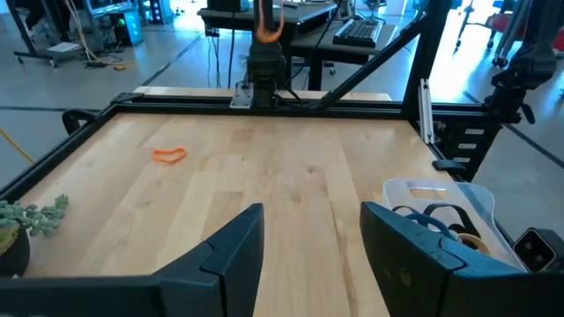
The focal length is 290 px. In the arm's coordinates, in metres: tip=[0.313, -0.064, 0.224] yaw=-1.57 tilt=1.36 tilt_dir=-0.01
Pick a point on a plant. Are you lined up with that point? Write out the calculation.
Plant: at (18, 217)
Spot straight below the gripper: below the image
Error right in the image ≈ -0.312 m
Error up in the image ≈ 0.159 m
Image right, in the arm's axes = (cos(yaw), sin(yaw)) = (cos(-1.57), sin(-1.57)) = (0.001, -1.000)
Image up, in the arm's axes = (-sin(yaw), cos(yaw)) = (1.000, 0.001)
Move = error right × image right + error up × image up = -0.312 × (0.001, -1.000) + 0.159 × (1.000, 0.001) = (0.159, 0.312) m
Goal = tip + move = (0.313, -0.064) + (0.159, 0.312) = (0.472, 0.248) m
Length of the move = √(0.159² + 0.312²) = 0.350 m
Lined up (within 0.02 m)? 0.350 ≥ 0.02, so no
